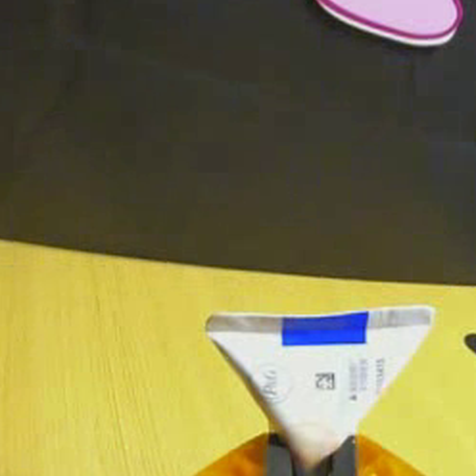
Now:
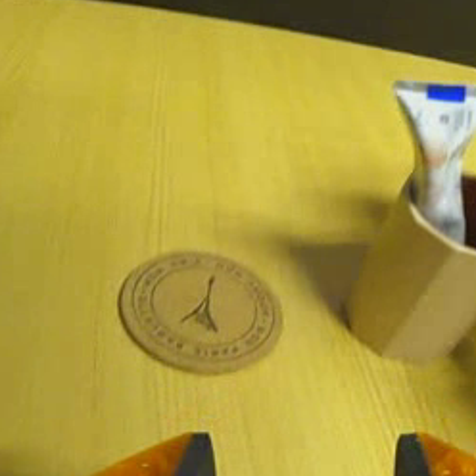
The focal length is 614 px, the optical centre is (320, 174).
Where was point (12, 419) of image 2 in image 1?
out of view
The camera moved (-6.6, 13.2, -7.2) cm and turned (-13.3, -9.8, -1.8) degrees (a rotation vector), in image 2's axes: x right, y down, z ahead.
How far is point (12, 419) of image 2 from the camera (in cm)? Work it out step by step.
Match in image 1: out of view, so can't triangulate
Depth by eye ≈ 23.3 cm
